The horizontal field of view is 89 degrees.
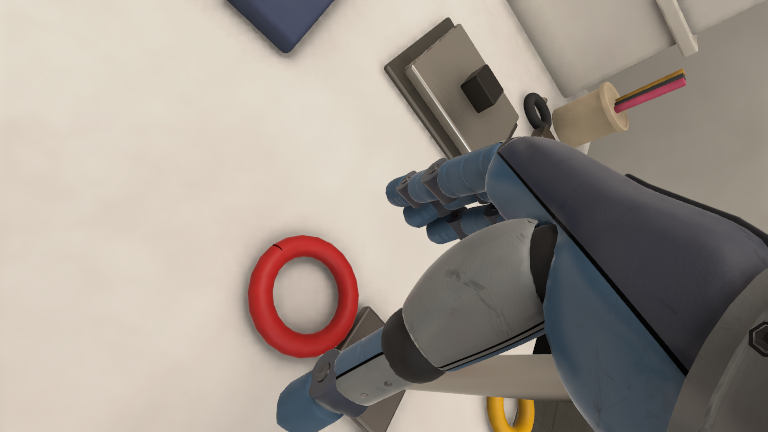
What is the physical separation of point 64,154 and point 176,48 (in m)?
0.105

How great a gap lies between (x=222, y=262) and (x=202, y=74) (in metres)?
0.135

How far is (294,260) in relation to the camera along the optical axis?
0.942 feet

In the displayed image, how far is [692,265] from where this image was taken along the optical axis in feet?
0.183

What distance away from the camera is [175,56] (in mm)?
270

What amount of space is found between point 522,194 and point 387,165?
0.290 m

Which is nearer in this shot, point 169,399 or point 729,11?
point 169,399

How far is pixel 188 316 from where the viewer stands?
0.763ft

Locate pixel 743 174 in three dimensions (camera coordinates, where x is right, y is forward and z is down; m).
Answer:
(0.981, 1.071, -0.113)

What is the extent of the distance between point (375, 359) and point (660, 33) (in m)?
0.743

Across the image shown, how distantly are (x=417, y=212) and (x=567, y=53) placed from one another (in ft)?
2.145

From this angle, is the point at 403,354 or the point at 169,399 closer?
the point at 403,354

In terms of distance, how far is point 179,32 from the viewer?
0.906 ft

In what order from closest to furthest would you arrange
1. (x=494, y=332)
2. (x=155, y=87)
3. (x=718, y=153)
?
(x=494, y=332)
(x=155, y=87)
(x=718, y=153)

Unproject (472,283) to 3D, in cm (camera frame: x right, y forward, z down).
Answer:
(1.8, 8.0, 1.4)

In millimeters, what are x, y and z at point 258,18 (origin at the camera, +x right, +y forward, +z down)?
(-99, 309, -155)

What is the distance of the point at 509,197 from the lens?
3.82 inches

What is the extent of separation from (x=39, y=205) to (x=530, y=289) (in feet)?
0.793

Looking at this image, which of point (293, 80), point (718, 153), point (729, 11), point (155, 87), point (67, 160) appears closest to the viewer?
point (67, 160)

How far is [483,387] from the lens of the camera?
212 mm

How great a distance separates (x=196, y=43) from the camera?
282 millimetres

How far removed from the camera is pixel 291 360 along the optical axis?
0.266 metres

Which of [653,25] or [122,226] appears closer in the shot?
[122,226]
